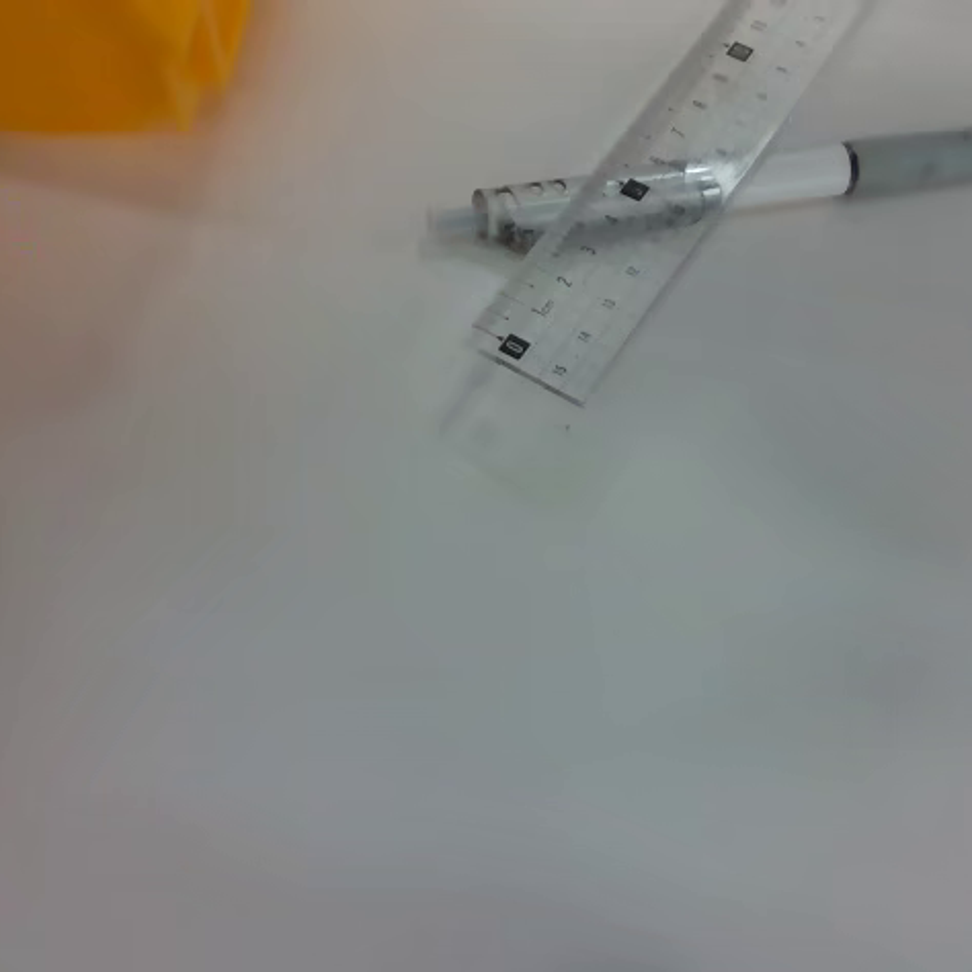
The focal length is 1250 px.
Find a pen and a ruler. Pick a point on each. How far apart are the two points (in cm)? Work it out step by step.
Pen: at (878, 165), depth ≈ 28.4 cm
Ruler: at (599, 267), depth ≈ 28.0 cm
Difference in the image plane ≈ 6.7 cm
Depth difference = 28.4 − 28.0 = 0.4 cm
Straight-line distance = √(difference in the image plane² + depth difference²) = √(6.7² + 0.4²) = 6.7 cm
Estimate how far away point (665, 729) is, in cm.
24.5
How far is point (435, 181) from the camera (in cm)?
28.6
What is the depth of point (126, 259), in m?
0.28
